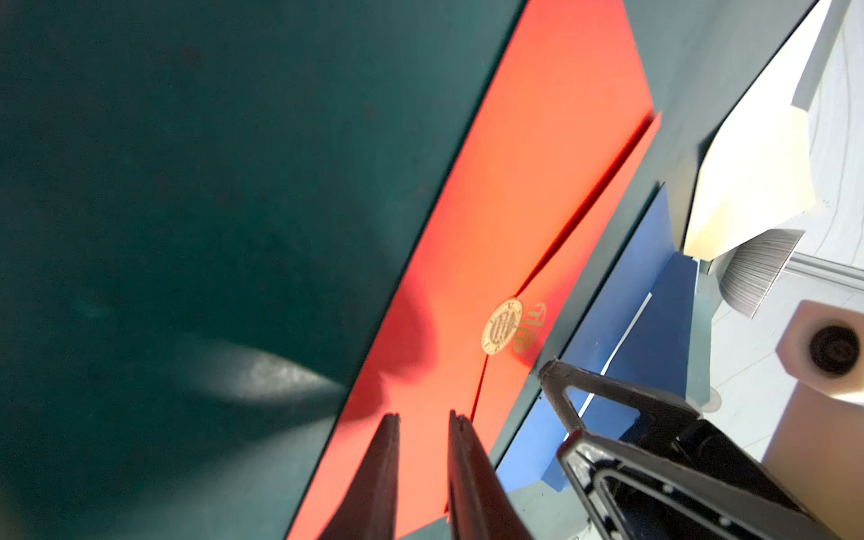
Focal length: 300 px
Is the red envelope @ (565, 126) horizontally offset to the right of the gripper?
=> Yes.
Which direction on screen, down or up, brings the round gold sticker to the red envelope?
=> up
Which sideways direction is toward the round gold sticker for the gripper, left or right?
=> right
Would the gripper's fingertips be short of the red envelope after a 0.91 in push forward?
=> Yes.
